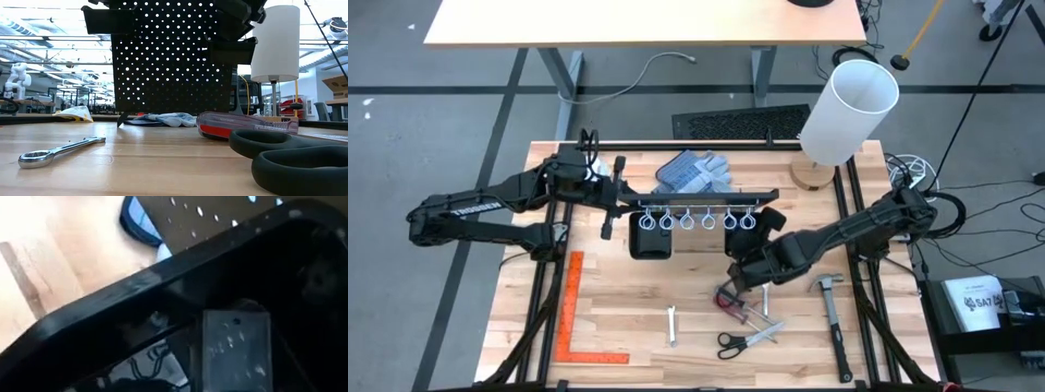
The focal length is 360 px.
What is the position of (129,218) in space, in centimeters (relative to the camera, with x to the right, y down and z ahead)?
(-4.2, -7.1, 34.8)

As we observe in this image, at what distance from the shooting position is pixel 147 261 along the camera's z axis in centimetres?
33.7

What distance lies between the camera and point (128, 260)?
1.081ft

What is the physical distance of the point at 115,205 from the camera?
1.160 ft

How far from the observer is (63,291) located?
29.1cm

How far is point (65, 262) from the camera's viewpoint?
0.30m

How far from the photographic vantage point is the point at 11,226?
0.30m

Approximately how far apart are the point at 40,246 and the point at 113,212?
8.0 cm

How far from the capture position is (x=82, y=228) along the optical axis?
1.071ft

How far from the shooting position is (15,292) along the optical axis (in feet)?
0.91

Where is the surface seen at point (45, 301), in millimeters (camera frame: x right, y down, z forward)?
(-101, 7, 281)

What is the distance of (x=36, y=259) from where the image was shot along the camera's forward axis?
0.971ft

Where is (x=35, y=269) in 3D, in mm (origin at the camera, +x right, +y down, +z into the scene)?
(-111, -19, 291)
